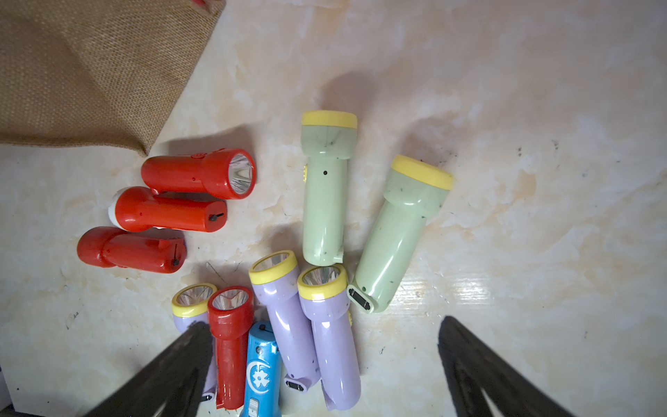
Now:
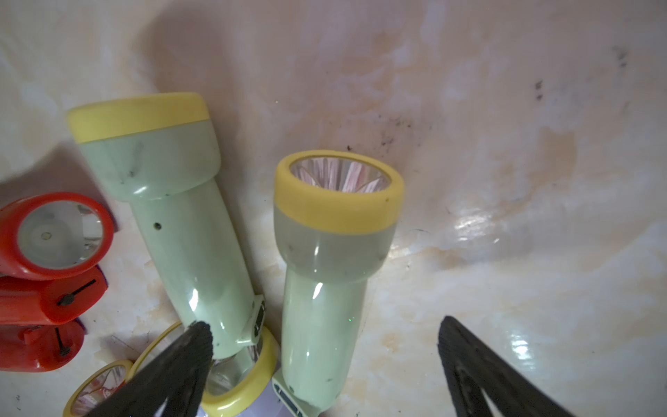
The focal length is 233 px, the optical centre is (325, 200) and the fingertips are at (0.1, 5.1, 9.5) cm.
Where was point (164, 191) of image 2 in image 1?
[337, 155]
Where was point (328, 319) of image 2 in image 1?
[407, 238]
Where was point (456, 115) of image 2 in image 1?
[480, 154]
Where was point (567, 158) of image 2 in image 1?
[531, 186]
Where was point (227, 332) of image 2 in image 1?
[331, 249]
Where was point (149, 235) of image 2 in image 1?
[316, 177]
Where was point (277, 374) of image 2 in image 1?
[352, 283]
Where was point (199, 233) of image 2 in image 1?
[339, 184]
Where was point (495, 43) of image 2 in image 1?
[502, 126]
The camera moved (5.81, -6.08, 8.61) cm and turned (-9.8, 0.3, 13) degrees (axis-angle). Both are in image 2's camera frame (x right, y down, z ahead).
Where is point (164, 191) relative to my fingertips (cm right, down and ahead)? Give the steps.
In image 1: (337, 155)
Lens distortion: small
With the camera's turn undone = (337, 155) rotated by (9.8, -0.3, -13) degrees = (321, 111)
Shift in x = 321 − 164 = 157 px
Pixels from centre = 321 − 325 = -4 px
Depth = (focal length × move right − pixels from centre × move ahead) / shift = (233 × 5.81 − (-4) × 8.61) / 157 = (1353.73 − (-34.44)) / 157 = 1388.17 / 157 = 8.8 cm
Right of the camera = (x − centre x) × depth / focal length = (164 − 325) × 8.8 / 233 = -6.1 cm
Down from the camera = (y − centre y) × depth / focal length = (191 − 200) × 8.8 / 233 = -0.3 cm
Offset = (right, down, depth) − fingertips = (-6.1, -0.3, 8.8) − (0.1, 5.1, 9.5) = (-6.2, -5.4, -0.7) cm
Would closing now pinch that exact spot? no
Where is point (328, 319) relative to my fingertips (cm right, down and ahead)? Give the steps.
In image 1: (407, 238)
Lens distortion: small
With the camera's turn undone = (407, 238) rotated by (9.8, -0.3, -13) degrees = (407, 179)
Shift in y = 179 − 319 = -140 px
Pixels from centre = 179 − 200 = -21 px
Depth = (focal length × move down − pixels from centre × move ahead) / shift = (233 × (-6.08) − (-21) × 8.61) / (-140) = (-1416.64 − (-180.81)) / (-140) = -1235.83 / (-140) = 8.8 cm
Right of the camera ≈ 0.1 cm
Down from the camera ≈ 4.2 cm
Offset = (right, down, depth) − fingertips = (0.1, 4.2, 8.8) − (0.1, 5.1, 9.5) = (0.0, -0.9, -0.7) cm
Would closing now pinch that exact spot? maybe
